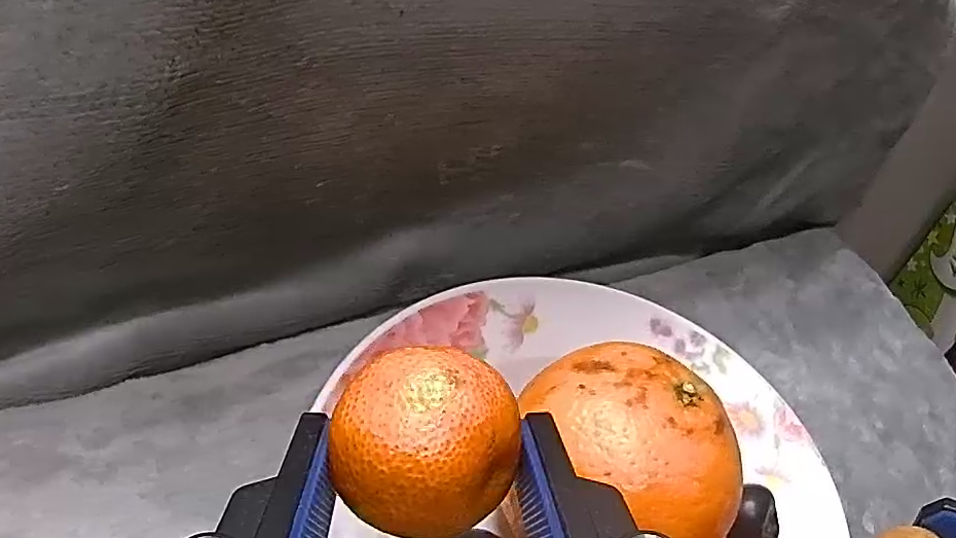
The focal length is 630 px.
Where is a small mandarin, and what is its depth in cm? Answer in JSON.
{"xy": [425, 441], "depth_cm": 9.7}
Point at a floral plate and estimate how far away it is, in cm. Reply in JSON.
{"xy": [656, 311], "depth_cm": 22.1}
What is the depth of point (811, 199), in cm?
31.8
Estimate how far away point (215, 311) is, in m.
0.203
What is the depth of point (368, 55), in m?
0.153
